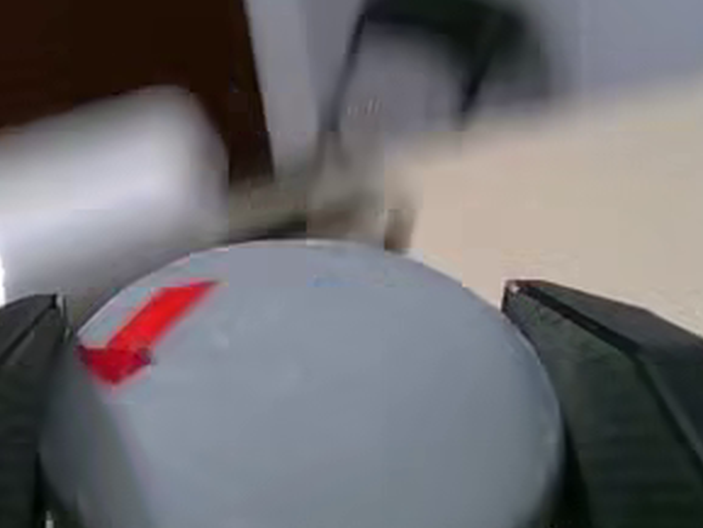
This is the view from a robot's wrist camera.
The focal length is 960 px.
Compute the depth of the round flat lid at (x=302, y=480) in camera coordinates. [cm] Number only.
7.8
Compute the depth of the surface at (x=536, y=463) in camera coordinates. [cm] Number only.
8.3
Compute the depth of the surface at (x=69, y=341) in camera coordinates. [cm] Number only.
9.3
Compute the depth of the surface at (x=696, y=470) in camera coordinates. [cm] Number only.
6.9
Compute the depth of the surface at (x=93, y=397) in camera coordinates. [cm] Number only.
8.4
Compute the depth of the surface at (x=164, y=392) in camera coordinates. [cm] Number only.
8.4
